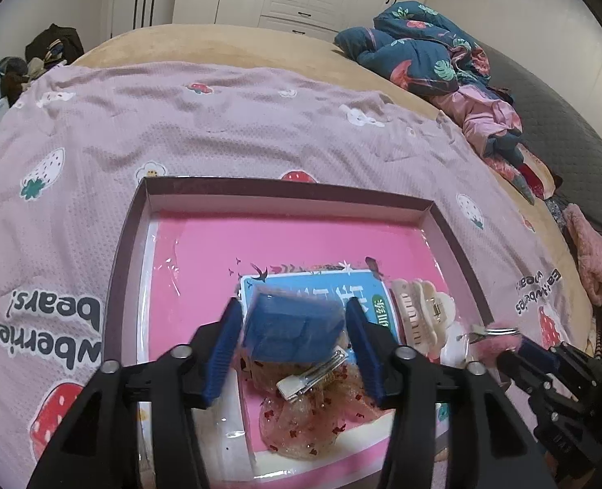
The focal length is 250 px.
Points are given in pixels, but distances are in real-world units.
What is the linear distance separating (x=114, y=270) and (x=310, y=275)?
0.142m

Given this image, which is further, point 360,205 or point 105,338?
point 360,205

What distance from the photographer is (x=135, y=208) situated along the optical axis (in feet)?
0.488

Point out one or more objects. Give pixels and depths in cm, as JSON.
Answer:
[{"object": "sheer sequined bow clip", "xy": [312, 399], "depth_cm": 11.9}, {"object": "pink strawberry-print blanket", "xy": [211, 118], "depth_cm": 26.8}, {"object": "shallow box", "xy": [137, 224], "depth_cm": 15.3}, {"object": "small blue jewelry case", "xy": [292, 330], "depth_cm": 10.6}]

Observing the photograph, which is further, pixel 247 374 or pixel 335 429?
pixel 247 374

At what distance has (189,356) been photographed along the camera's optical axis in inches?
2.75

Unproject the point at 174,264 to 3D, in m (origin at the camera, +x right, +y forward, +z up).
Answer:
(-0.093, 0.170, -0.015)

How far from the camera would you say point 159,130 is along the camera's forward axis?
0.227 m

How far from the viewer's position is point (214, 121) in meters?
0.266

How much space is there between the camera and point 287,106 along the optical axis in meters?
0.341

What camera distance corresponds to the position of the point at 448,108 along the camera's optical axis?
2.600 feet

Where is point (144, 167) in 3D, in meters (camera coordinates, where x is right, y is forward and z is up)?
(-0.152, 0.202, 0.075)

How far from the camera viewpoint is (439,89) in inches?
30.43

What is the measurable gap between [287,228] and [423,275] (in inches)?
5.90

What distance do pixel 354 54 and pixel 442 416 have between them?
4.431ft

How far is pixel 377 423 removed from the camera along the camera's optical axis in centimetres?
14.2

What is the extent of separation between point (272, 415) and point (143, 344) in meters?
0.093

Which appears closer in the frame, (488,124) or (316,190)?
(316,190)
